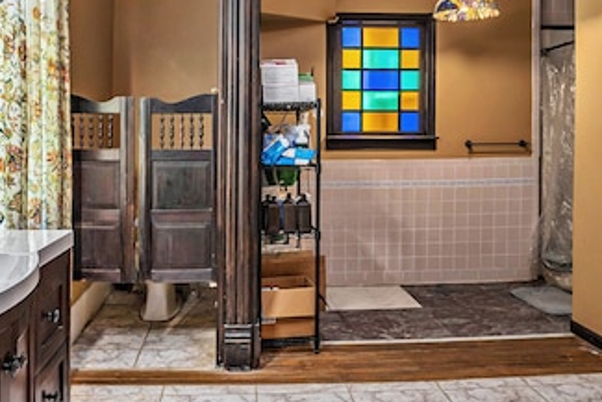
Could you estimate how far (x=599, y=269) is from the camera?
3401 millimetres

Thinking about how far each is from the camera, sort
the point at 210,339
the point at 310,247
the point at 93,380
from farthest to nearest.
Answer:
1. the point at 310,247
2. the point at 210,339
3. the point at 93,380

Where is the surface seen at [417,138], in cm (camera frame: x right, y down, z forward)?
(95, -53, 478)

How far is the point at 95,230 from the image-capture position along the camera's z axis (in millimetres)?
3114

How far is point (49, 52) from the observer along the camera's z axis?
256cm

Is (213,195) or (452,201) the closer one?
(213,195)

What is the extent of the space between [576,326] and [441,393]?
4.08 feet

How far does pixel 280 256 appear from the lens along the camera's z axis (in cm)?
357

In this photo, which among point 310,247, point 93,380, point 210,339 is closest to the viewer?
point 93,380

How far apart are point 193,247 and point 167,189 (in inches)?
13.3

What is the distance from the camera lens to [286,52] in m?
4.58

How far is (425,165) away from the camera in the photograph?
4.71 m

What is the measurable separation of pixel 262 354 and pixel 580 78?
7.98ft

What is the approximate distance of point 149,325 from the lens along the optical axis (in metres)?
3.69

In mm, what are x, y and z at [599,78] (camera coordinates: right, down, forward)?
(1670, -695, 3281)

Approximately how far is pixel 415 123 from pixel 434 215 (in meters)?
0.77

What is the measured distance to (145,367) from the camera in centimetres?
306

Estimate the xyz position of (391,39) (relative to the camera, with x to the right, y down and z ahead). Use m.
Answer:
(0.75, -1.34, 4.72)

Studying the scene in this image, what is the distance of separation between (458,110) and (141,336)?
3.01m

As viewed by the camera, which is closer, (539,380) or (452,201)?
(539,380)

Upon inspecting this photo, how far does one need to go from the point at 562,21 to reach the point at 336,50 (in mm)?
1910

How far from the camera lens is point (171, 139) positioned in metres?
3.27

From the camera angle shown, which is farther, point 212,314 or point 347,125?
point 347,125
